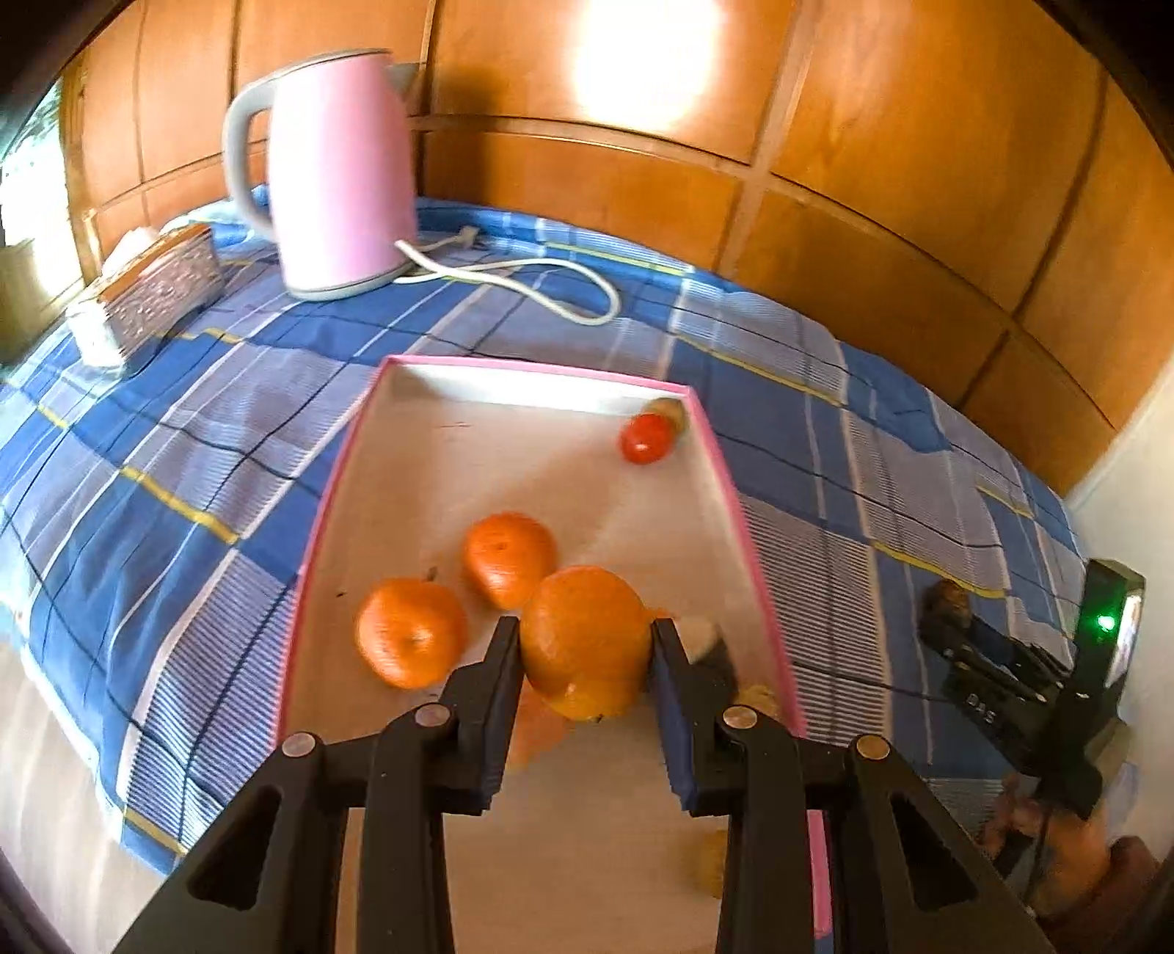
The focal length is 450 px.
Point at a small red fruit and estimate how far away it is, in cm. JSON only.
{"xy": [650, 435], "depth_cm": 24.7}
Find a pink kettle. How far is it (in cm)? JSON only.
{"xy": [315, 203], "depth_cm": 26.8}
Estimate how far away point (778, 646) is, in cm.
17.1
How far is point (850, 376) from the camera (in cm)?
37.9
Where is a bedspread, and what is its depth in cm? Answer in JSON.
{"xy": [213, 481], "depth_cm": 19.9}
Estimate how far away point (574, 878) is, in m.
0.125
